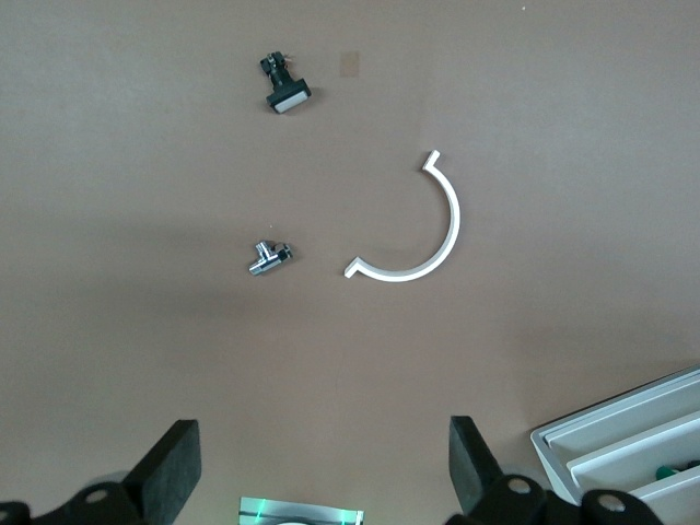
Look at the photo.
does the camera sit more than 10 in from the spot at pixel (214, 178)
Format: JSON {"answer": true}
Camera-to-spot at pixel (264, 225) range in inches? Format: JSON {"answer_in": 22.0}
Say the depth of the spot at pixel (105, 405). [inches] Format: JSON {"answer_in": 24.5}
Estimate the distance from the camera to the spot at pixel (398, 282). [inches] Format: JSON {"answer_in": 22.6}
How far off is the spot at pixel (611, 38) from whoever took this picture in inches? Format: JSON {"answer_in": 19.7}
Depth of the spot at pixel (605, 439) from the viewer in inches? Format: JSON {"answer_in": 23.0}
